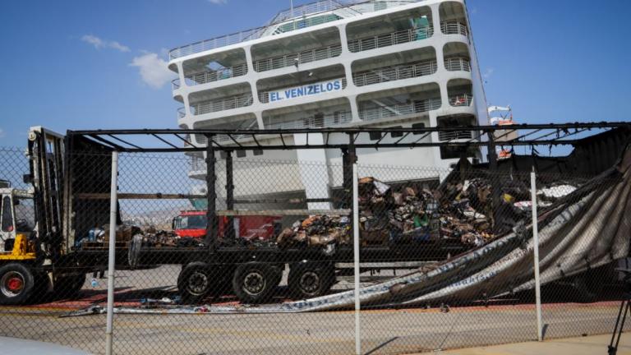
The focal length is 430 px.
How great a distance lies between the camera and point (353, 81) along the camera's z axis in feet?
92.6

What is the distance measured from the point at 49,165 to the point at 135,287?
4639 mm

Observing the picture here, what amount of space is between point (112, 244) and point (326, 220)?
20.5 feet

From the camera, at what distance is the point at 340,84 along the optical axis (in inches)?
1118

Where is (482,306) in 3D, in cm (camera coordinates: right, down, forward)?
(308, 236, 794)

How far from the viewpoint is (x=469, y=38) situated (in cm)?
2914

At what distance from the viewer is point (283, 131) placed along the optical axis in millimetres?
9164

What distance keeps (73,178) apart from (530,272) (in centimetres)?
893

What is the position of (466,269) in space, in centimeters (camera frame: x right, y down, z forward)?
(254, 156, 726)

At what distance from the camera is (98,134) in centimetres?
901

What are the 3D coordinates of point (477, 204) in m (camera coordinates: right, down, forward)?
(4.04, 0.67, 10.75)

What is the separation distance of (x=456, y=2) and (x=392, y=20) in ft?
13.2

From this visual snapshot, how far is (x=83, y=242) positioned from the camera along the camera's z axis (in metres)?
8.88

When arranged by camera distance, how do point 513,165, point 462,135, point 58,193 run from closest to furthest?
1. point 58,193
2. point 513,165
3. point 462,135

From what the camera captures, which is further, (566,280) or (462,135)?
(462,135)

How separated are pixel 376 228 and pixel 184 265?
4153 mm

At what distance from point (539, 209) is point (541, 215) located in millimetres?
1068

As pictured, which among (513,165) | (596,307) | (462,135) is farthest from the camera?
(462,135)

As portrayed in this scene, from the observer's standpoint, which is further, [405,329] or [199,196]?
[199,196]

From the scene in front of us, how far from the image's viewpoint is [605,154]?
10.3 m

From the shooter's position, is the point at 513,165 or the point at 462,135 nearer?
the point at 513,165

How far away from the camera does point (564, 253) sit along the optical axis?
755 cm

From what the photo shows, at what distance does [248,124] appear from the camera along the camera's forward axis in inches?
1257
